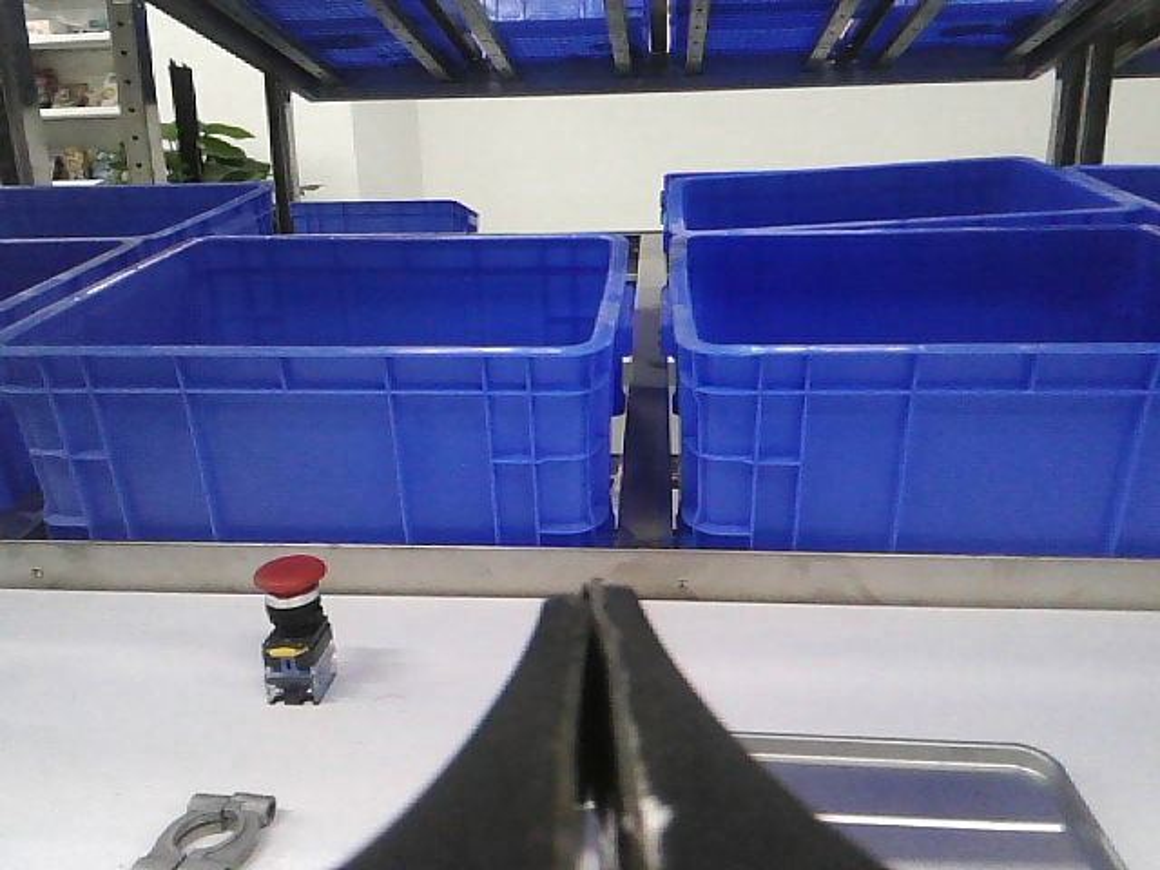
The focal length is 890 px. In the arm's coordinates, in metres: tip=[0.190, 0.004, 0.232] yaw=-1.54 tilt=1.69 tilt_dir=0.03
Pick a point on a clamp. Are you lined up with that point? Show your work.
Clamp: at (240, 814)
Going straight down, the gripper lands: below the picture
Gap right in the picture ≈ -0.166 m
Gap up in the picture ≈ 0.242 m
Picture right, in the arm's axes = (cos(yaw), sin(yaw)) = (cos(-1.54), sin(-1.54)) = (0.031, -1.000)
Picture up, in the arm's axes = (-sin(yaw), cos(yaw)) = (1.000, 0.031)
Move = gap right × picture right + gap up × picture up = -0.166 × (0.031, -1.000) + 0.242 × (1.000, 0.031) = (0.237, 0.174) m
Goal = tip + move = (0.190, 0.004) + (0.237, 0.174) = (0.427, 0.178) m
Distance to move = √(0.237² + 0.174²) = 0.294 m
Lined up (within 0.02 m)? 0.294 ≥ 0.02, so no
